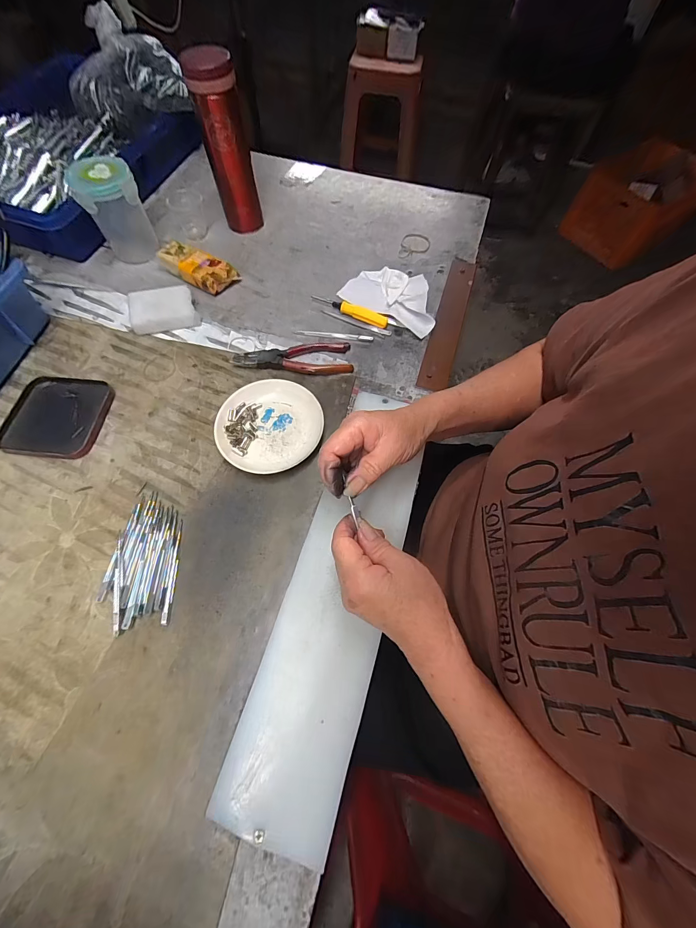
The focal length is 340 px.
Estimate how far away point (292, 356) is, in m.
0.43
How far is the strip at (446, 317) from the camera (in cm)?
47.9
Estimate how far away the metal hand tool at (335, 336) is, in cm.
46.6
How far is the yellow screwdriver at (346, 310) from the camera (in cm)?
48.0
